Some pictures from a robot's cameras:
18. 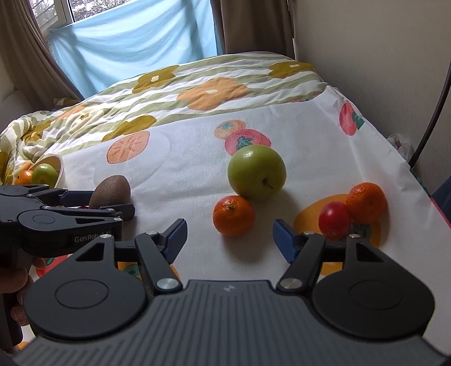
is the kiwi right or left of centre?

Left

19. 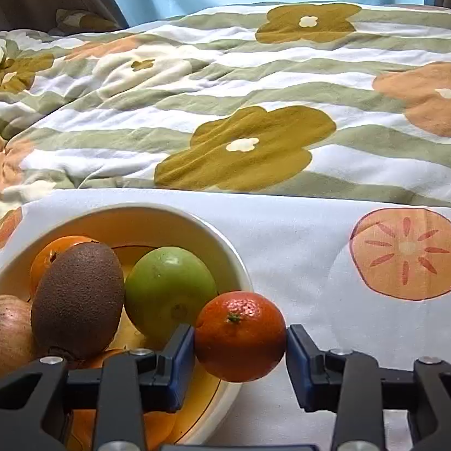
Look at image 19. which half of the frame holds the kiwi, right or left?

Left

